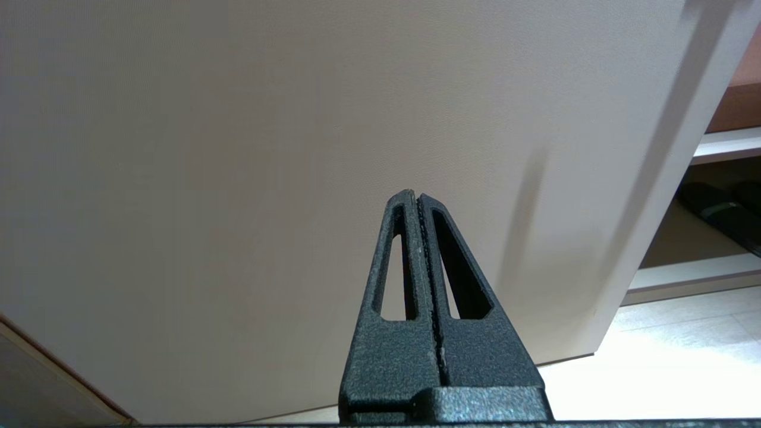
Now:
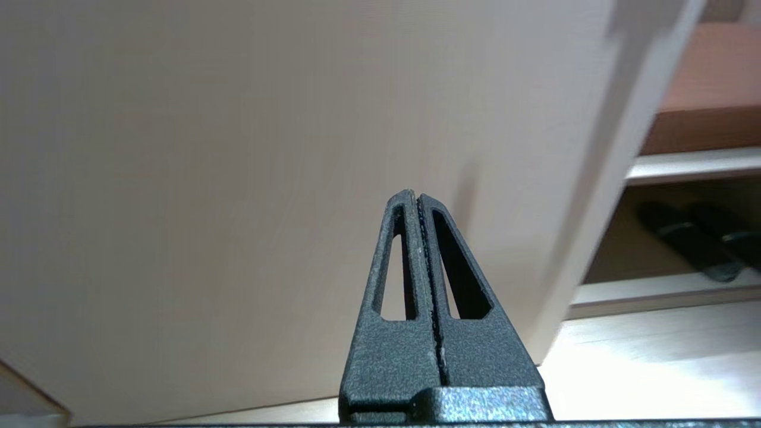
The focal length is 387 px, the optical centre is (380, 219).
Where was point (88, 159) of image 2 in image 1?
[168, 166]
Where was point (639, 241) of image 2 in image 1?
[682, 224]
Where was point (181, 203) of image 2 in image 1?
[254, 206]
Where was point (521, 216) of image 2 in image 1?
[585, 202]
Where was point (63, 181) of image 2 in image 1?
[143, 190]
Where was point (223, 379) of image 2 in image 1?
[282, 381]
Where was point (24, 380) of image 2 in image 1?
[93, 389]
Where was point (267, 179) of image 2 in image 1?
[339, 177]
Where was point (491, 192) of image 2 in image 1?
[558, 180]
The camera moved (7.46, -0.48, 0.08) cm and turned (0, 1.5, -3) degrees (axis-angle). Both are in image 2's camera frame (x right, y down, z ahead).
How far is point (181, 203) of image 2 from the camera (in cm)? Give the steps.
Same point in image 1: (254, 206)
Lens distortion: small
Corrected for the turn = (254, 206) rotated by (0, -1.5, 3) degrees = (244, 199)
Disparity in x = 244 - 181 = 63 px
Pixels from centre = 244 - 380 = -136 px
Depth = (focal length * move right - pixels from centre * move ahead) / disparity = (387 * 7.46 - (-136) * 0.08) / 63 = (2887.02 - (-10.88)) / 63 = 2897.9 / 63 = 46.0 cm
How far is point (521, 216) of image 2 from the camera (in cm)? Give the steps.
Same point in image 1: (585, 202)
Lens distortion: small
Corrected for the turn = (585, 202) rotated by (0, -1.5, 3) degrees = (573, 213)
Disparity in x = 573 - 521 = 52 px
Pixels from centre = 573 - 380 = 193 px
Depth = (focal length * move right - pixels from centre * move ahead) / disparity = (387 * 7.46 - 193 * 0.08) / 52 = (2887.02 - 15.44) / 52 = 2871.58 / 52 = 55.2 cm
